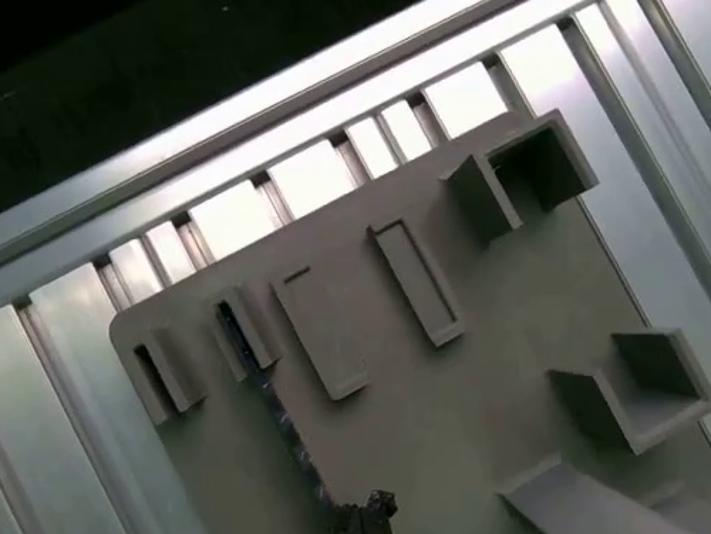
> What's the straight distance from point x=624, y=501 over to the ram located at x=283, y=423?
13 cm
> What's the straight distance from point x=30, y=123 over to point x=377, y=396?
103 cm
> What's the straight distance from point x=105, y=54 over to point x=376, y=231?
99 cm
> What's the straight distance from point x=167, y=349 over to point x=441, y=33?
19 cm
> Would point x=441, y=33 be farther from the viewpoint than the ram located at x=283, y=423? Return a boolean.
true
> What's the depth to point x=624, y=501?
19 cm
